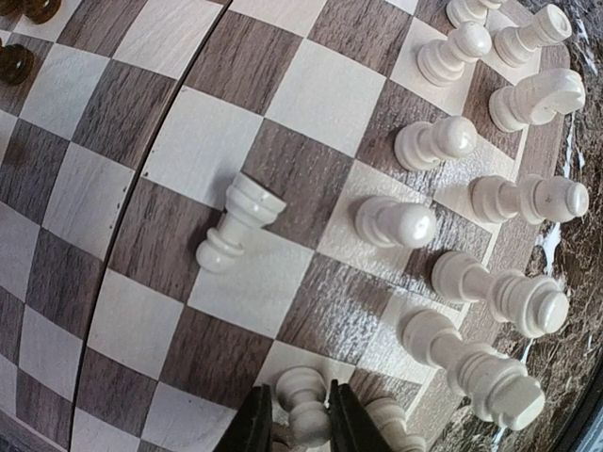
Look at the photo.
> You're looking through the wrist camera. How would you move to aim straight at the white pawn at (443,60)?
right 4.5 centimeters / up 10.0 centimeters
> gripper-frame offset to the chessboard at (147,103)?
left 4.8 centimeters / up 8.6 centimeters / forward 3.3 centimeters
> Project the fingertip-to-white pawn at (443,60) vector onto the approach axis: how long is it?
3.8 centimeters
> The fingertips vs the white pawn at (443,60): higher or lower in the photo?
lower
